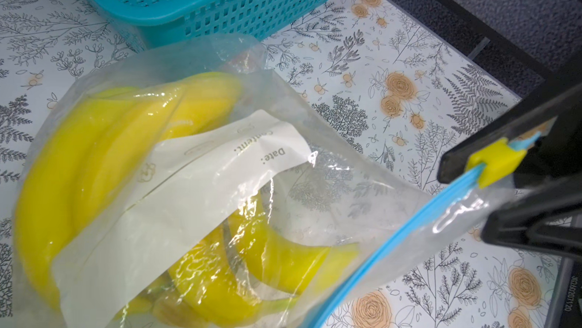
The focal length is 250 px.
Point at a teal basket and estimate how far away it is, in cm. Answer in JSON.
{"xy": [159, 13], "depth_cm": 17.4}
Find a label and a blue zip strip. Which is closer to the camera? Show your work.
Label: at (200, 172), depth ≈ 13.9 cm
Blue zip strip: at (306, 327), depth ≈ 8.5 cm
Comparison: 8.5 < 13.9
Closer: blue zip strip
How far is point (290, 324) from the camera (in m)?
0.091
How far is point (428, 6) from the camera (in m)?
0.447
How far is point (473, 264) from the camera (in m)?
0.267
